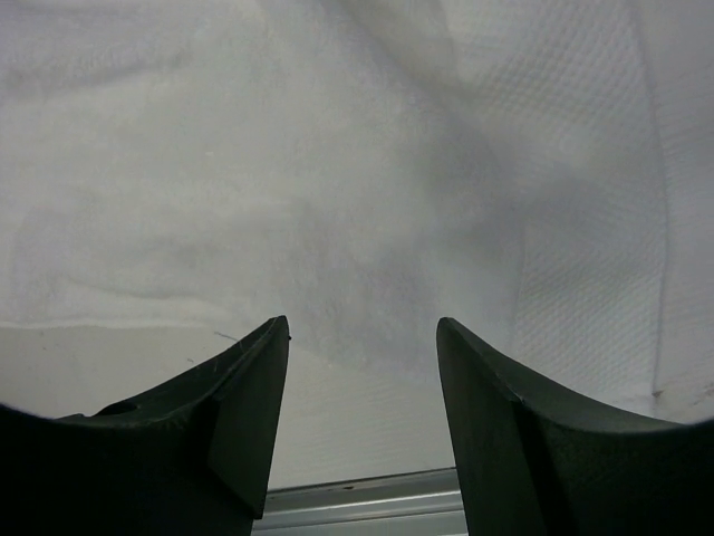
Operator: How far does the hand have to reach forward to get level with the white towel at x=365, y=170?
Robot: around 4.1 in
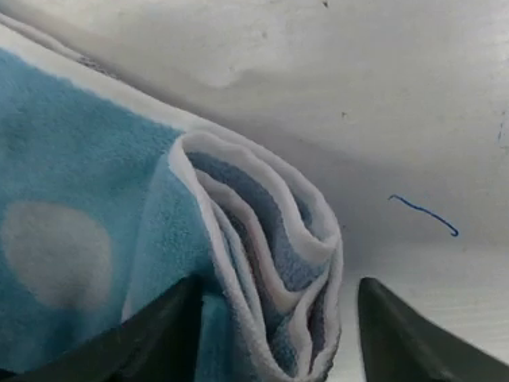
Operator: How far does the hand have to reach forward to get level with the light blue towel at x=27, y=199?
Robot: around 1.4 in
